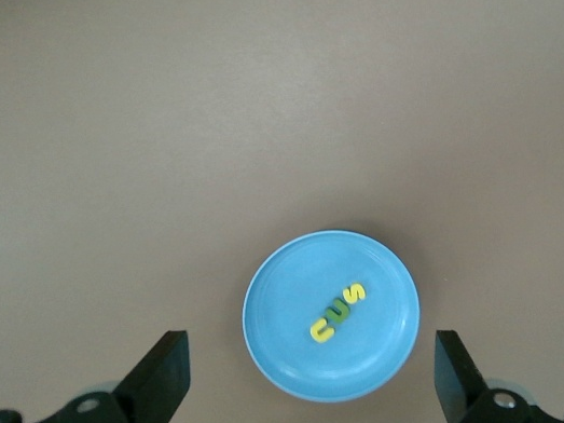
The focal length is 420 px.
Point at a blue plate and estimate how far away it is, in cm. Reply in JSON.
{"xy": [328, 343], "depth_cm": 48.5}
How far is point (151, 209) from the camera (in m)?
0.459
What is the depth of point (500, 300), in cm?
50.5
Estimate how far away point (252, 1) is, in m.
0.449
